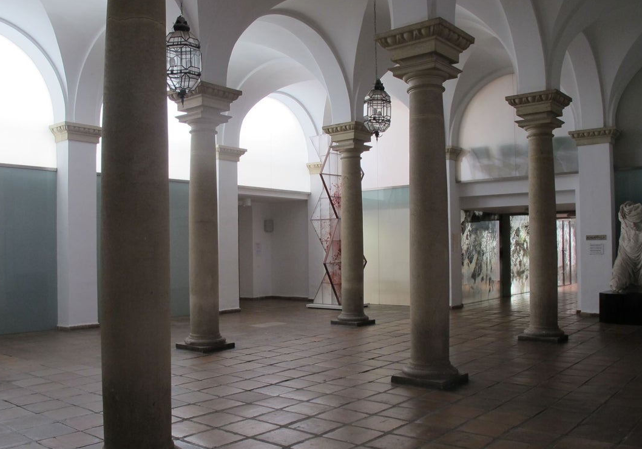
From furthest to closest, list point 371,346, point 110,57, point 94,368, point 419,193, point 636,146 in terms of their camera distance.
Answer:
1. point 636,146
2. point 371,346
3. point 94,368
4. point 419,193
5. point 110,57

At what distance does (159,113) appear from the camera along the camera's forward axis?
163 inches

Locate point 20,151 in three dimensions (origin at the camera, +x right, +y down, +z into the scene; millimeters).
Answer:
(-6308, -1537, 12424)

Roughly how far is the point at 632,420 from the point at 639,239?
317 inches

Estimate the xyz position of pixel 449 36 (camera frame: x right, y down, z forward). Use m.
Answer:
(1.51, -2.19, 7.03)

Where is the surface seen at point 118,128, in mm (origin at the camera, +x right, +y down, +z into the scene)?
(-1368, -644, 3999)

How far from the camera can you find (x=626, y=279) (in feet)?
41.6

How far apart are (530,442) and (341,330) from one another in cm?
701

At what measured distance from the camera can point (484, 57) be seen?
15.0 m

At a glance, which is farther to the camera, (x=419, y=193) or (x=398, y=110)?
(x=398, y=110)

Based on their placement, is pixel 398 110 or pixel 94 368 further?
pixel 398 110

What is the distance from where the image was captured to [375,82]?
38.6 feet

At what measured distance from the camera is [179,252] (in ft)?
49.4

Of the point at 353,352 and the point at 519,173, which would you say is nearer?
the point at 353,352

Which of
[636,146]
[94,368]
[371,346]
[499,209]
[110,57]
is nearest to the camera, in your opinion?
[110,57]

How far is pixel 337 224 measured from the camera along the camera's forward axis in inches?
608

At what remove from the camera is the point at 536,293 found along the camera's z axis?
1023cm

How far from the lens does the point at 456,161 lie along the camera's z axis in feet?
54.6

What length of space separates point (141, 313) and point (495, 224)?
53.1 ft

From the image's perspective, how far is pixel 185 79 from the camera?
7.27 metres

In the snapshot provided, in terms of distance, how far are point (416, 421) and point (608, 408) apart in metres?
2.00

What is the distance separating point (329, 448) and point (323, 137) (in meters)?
12.6

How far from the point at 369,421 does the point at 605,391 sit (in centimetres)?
290
